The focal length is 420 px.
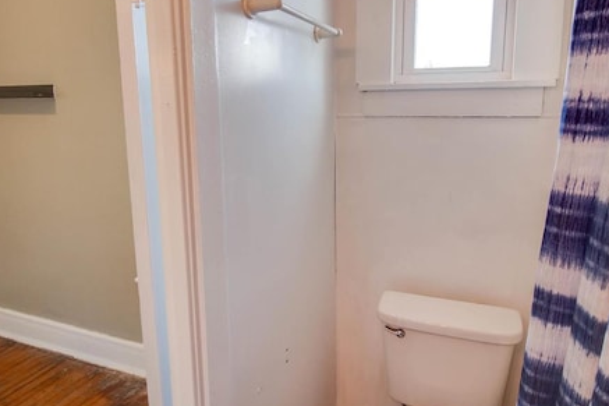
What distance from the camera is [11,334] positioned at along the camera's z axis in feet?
7.45

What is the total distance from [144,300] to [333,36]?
942mm

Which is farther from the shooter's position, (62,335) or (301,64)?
(62,335)

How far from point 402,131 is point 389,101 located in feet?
0.35

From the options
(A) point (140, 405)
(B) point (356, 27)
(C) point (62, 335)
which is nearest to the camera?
(B) point (356, 27)

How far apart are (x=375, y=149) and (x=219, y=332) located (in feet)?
2.65

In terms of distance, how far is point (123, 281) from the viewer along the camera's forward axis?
1908 millimetres

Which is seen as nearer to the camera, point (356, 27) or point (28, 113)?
point (356, 27)

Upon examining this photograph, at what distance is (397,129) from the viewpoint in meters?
1.35

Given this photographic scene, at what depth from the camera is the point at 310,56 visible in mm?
1189

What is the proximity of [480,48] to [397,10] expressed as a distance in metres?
0.29

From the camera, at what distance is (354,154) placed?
4.67 ft

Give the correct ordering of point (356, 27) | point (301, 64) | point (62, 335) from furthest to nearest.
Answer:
point (62, 335)
point (356, 27)
point (301, 64)

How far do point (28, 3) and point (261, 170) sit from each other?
5.12 ft

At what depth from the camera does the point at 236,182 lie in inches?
34.4

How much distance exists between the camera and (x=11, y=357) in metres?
2.11

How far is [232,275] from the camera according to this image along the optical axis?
0.89 metres

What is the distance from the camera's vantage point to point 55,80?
1813mm

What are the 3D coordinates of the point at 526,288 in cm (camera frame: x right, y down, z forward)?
(70, 27, 130)

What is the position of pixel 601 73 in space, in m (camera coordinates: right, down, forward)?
(0.39, -0.17, 0.53)

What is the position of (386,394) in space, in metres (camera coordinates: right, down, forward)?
(0.31, 0.72, 1.60)

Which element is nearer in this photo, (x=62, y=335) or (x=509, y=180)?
(x=509, y=180)

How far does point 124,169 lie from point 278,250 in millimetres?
1018
